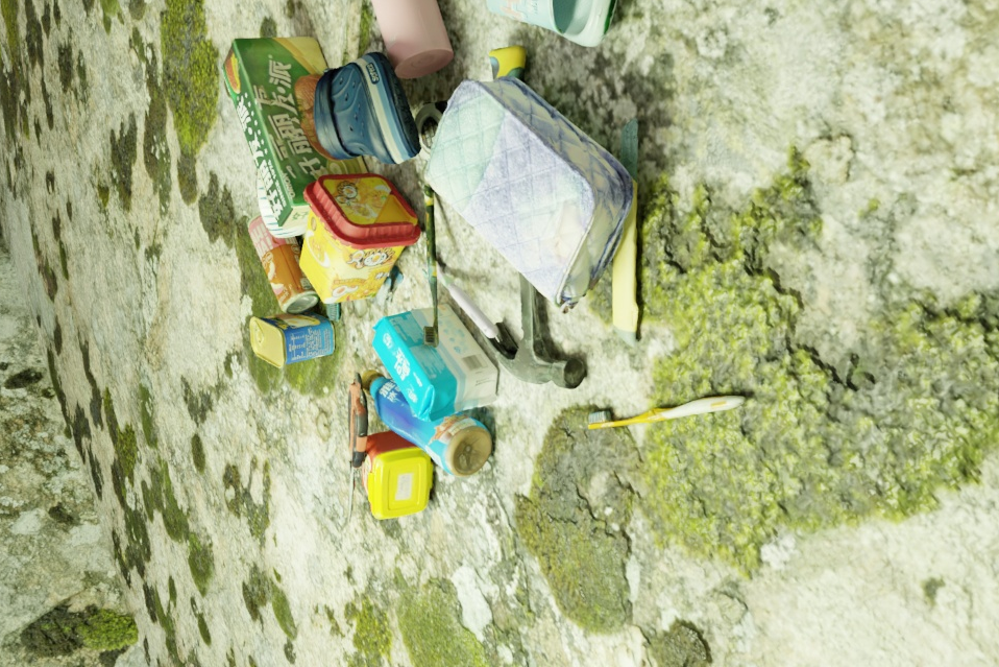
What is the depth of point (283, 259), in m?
1.319
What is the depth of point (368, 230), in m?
1.049
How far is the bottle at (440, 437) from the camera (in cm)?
111.3
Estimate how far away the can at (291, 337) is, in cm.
133.4
